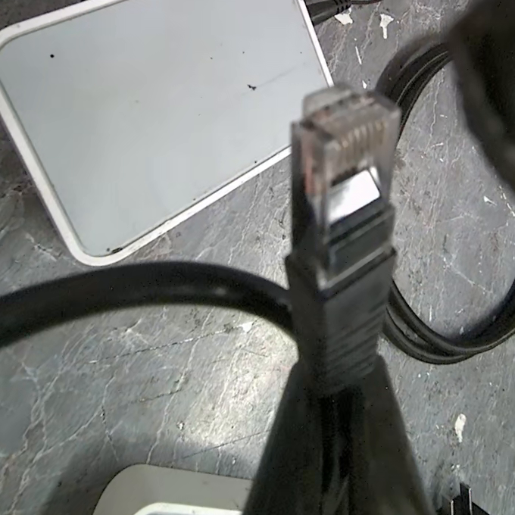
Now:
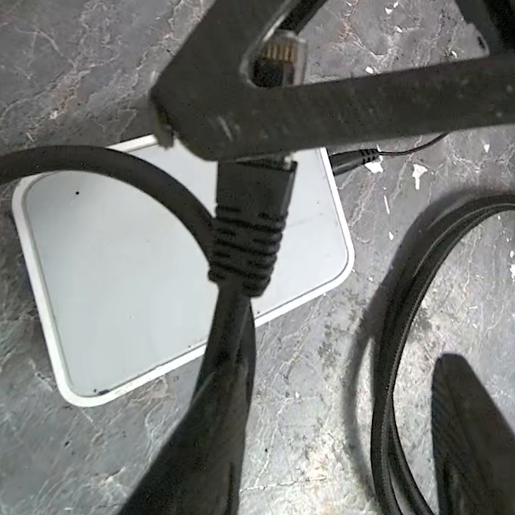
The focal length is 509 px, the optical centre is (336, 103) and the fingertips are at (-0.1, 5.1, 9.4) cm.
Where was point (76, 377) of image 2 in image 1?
[87, 238]
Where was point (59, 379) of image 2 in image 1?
[68, 242]
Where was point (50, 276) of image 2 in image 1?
[39, 144]
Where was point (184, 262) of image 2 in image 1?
[179, 120]
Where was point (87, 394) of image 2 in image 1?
[100, 253]
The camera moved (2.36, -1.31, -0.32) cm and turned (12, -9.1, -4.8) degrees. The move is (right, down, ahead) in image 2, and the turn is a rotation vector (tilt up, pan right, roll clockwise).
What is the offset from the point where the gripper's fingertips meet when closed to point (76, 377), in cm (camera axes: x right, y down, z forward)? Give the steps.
Same point in image 1: (87, 238)
Lens distortion: small
With the camera's turn undone = (87, 238) rotated by (-12, 9.1, 4.8) degrees = (152, 328)
Shift in x = 152 - 76 = 76 px
Pixels from centre = 152 - 336 = -184 px
Depth = (focal length × move right - pixels from centre × move ahead) / shift = (509 × 2.36 - (-184) × (-0.32)) / 76 = (1201.24 - 58.88) / 76 = 1142.36 / 76 = 15.0 cm
Right of the camera ≈ -7.7 cm
Down from the camera ≈ 7.6 cm
Offset = (right, down, depth) - fingertips = (-7.7, 7.6, 15.0) - (-0.1, 5.1, 9.4) = (-7.6, 2.5, 5.6) cm
Between the fingers? no
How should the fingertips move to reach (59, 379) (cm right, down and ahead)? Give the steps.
Same point in image 1: (68, 242)
Lens distortion: small
With the camera's turn undone = (68, 242) rotated by (-12, 9.1, 4.8) degrees = (134, 330)
Shift in x = 134 - 59 = 75 px
Pixels from centre = 134 - 336 = -202 px
Depth = (focal length × move right - pixels from centre × move ahead) / shift = (509 × 2.36 - (-202) × (-0.32)) / 75 = (1201.24 - 64.64) / 75 = 1136.6 / 75 = 15.2 cm
Right of the camera ≈ -8.3 cm
Down from the camera ≈ 7.8 cm
Offset = (right, down, depth) - fingertips = (-8.3, 7.8, 15.2) - (-0.1, 5.1, 9.4) = (-8.2, 2.7, 5.8) cm
Between the fingers? no
